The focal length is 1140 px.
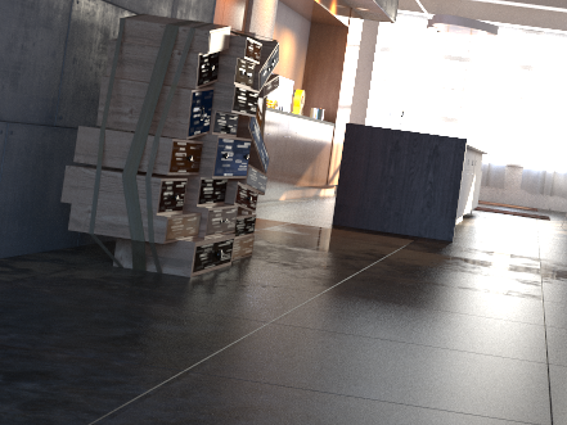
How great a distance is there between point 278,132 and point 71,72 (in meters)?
6.96

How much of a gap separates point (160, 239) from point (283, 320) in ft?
3.36

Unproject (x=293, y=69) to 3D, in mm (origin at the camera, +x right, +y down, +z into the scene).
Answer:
(142, -1951, 15636)

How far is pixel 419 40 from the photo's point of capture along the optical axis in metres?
24.1

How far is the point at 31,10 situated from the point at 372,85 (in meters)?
16.5

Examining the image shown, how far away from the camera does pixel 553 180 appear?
23475 millimetres

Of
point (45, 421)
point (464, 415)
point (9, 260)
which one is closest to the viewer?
point (45, 421)

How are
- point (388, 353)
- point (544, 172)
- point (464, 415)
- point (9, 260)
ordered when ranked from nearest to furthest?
point (464, 415), point (388, 353), point (9, 260), point (544, 172)

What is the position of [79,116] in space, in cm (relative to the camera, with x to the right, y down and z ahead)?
(-105, -51, 616)

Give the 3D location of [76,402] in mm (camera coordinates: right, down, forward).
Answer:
(-508, 473, 2997)

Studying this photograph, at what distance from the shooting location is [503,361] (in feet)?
14.1

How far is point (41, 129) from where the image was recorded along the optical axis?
5753 mm

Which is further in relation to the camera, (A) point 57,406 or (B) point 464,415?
(B) point 464,415

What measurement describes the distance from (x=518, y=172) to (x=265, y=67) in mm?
17853

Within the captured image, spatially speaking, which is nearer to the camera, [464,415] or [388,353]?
[464,415]

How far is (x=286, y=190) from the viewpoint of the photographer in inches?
550

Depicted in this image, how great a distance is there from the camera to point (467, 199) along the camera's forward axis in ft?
45.9

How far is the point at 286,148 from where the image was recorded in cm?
1336

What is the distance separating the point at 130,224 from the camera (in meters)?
5.49

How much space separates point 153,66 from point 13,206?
3.09 feet

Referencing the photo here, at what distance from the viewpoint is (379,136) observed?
10556 mm

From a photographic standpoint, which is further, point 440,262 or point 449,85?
point 449,85

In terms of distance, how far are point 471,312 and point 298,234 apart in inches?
141
